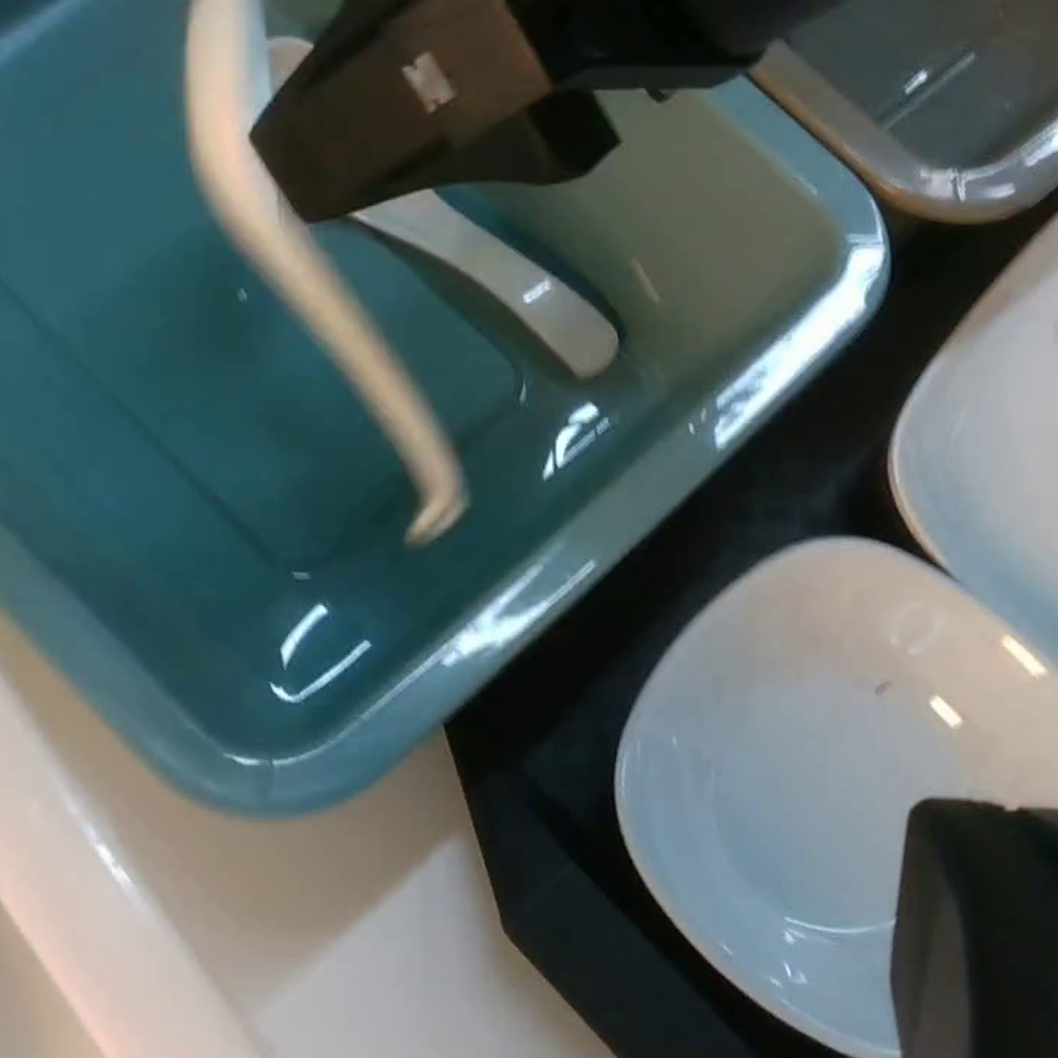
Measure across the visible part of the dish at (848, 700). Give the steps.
True span ≈ 12.2 cm
Edges: (688, 938), (1007, 632)
Span in pixels = √((1007 − 688)² + (938 − 632)²) = 442 px
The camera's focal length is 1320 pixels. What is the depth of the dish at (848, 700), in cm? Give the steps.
Distance = focal length × true span / span in pixels = 1320 × 12.2 / 442 = 36.4 cm
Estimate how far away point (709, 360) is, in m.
0.386
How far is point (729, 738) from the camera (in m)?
0.366
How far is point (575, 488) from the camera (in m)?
0.382
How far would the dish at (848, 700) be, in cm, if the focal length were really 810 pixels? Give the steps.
Distance = focal length × true span / span in pixels = 810 × 12.2 / 442 = 22.4 cm
